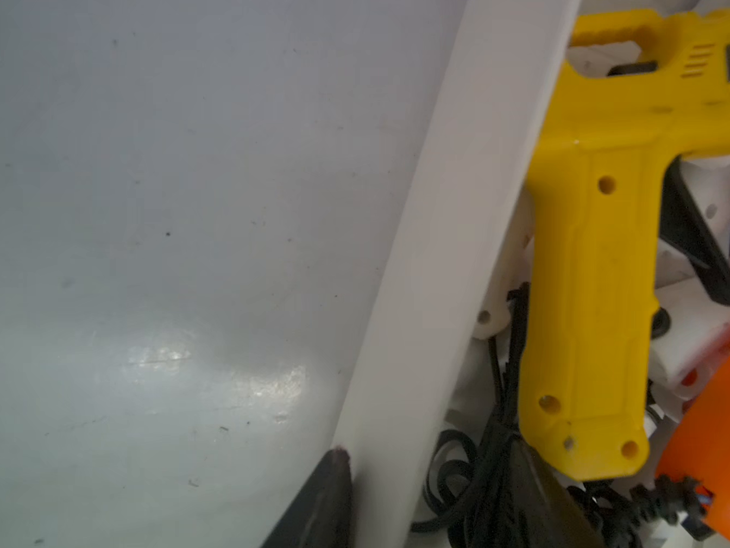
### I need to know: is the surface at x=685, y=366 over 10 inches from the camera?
No.

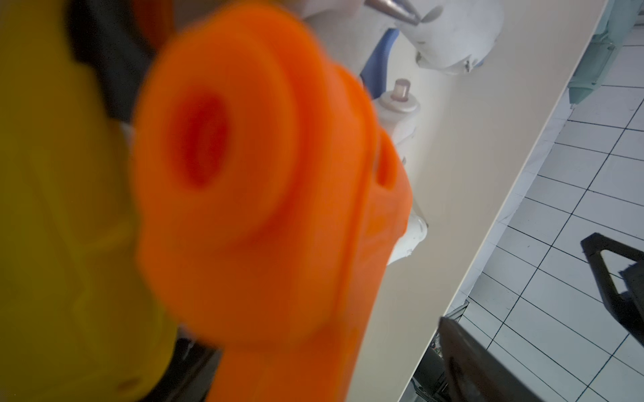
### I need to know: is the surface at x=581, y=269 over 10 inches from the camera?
Yes.

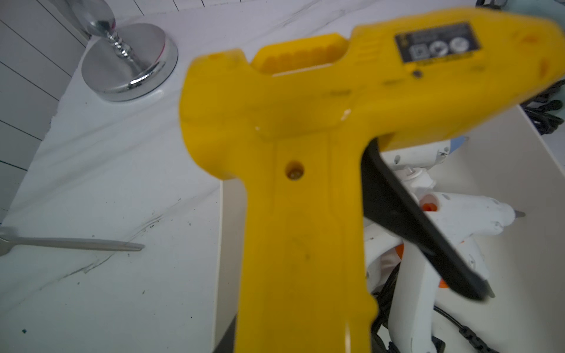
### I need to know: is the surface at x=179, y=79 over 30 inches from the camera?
No.

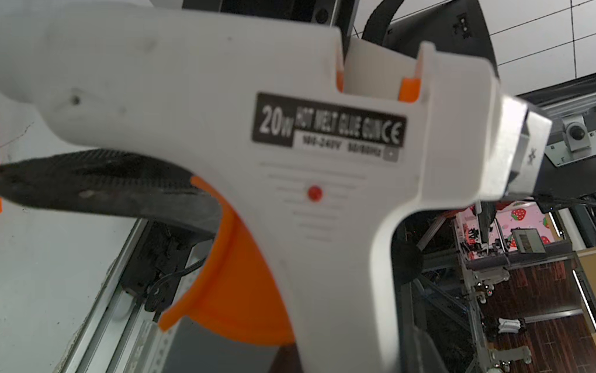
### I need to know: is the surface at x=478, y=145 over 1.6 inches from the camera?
Yes.

